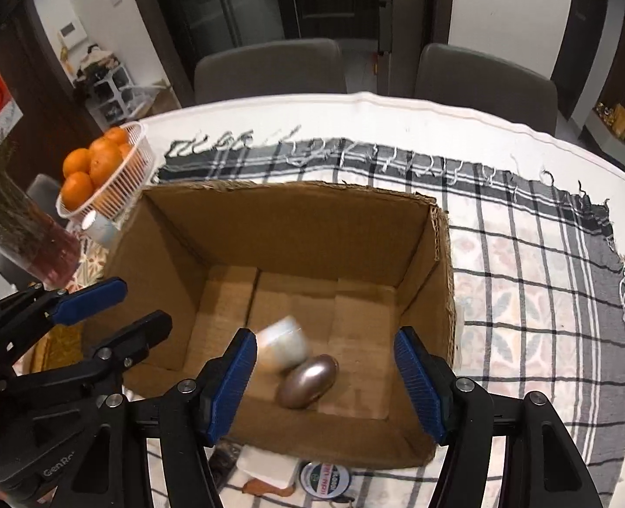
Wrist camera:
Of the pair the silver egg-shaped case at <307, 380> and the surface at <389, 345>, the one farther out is the surface at <389, 345>.
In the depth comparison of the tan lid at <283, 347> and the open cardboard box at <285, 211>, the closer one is the open cardboard box.
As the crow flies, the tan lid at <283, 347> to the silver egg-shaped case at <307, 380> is 37 mm.
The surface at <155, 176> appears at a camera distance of 440 mm.
